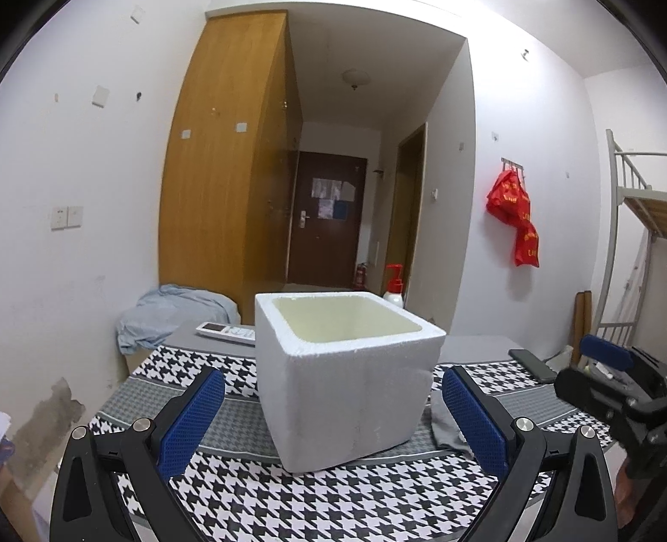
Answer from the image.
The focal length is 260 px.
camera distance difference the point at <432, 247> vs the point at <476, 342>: 1.25 meters
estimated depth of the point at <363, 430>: 0.24 meters
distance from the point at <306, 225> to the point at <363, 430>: 3.79 meters
